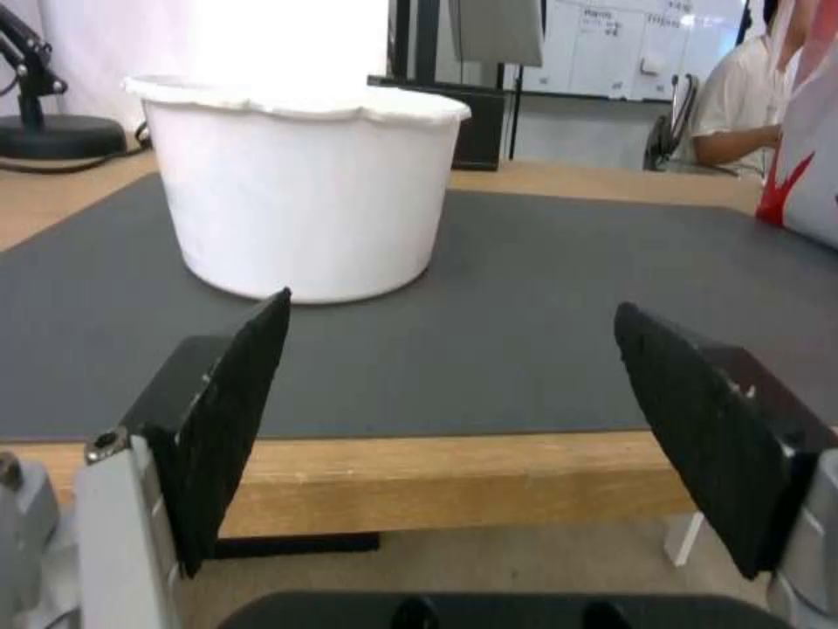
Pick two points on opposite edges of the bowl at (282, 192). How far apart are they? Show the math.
Physical size: about 18.5 cm
Opposite edges: (163, 187), (443, 200)
Size in the image = sqrt((443 - 163)^2 + (200 - 187)^2) = 280 px
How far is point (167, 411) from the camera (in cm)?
8.2
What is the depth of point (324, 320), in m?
0.27
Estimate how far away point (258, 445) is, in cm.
17.9
